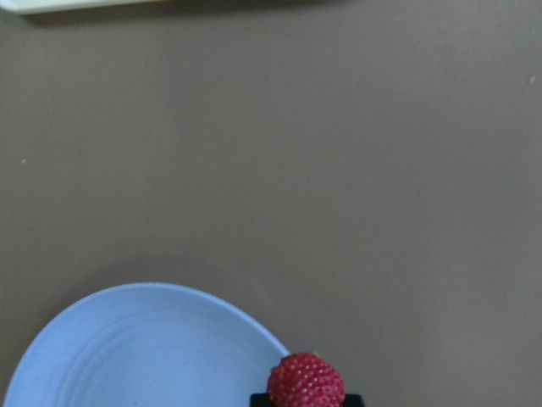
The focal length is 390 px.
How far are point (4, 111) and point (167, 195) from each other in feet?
0.511

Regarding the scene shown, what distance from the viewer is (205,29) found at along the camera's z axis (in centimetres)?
27.1

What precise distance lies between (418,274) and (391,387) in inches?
2.69

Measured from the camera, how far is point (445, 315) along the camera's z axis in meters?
0.227

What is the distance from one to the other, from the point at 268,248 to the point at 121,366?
0.129 m

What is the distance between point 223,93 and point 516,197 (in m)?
0.190

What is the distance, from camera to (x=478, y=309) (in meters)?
0.223

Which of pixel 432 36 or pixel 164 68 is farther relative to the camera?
pixel 164 68

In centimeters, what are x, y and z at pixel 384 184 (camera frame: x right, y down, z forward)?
(6.8, -1.1, 23.9)

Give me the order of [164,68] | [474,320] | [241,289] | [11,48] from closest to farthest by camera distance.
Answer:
[474,320] < [241,289] < [164,68] < [11,48]

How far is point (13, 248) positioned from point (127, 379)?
13.5cm

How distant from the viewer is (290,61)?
0.842 ft

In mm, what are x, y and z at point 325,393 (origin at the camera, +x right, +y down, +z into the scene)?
(19, 67, 137)

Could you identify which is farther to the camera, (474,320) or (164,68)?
(164,68)

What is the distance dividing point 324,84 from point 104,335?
8.69 inches

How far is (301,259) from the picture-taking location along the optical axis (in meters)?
0.247

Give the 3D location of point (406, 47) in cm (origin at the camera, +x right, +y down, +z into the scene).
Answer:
(8.3, -9.6, 24.1)

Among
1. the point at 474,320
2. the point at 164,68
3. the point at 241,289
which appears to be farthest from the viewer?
the point at 164,68

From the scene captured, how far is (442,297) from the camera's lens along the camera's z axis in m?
0.228

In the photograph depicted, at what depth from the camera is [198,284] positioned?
10.29 inches

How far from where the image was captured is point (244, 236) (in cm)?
25.6

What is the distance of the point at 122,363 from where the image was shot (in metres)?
0.265

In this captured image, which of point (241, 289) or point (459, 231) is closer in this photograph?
point (459, 231)
